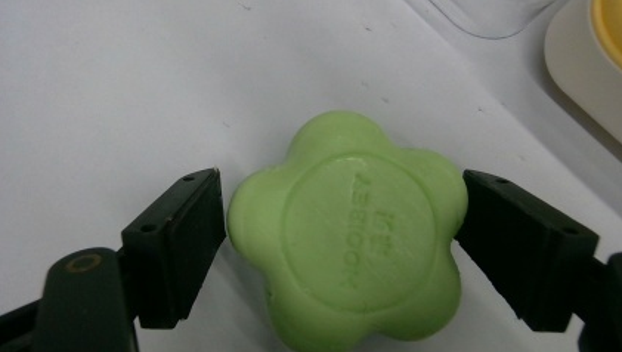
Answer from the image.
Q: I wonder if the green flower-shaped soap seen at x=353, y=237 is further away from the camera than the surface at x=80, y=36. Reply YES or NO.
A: NO.
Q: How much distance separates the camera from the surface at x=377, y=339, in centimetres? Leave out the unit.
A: 10.7
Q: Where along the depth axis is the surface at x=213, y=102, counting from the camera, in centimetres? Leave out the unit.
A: 11.6
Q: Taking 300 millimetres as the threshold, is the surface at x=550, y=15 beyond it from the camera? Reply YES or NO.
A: NO.
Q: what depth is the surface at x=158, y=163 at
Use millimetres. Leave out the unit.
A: 112
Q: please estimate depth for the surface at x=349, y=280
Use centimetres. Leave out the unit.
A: 7.7
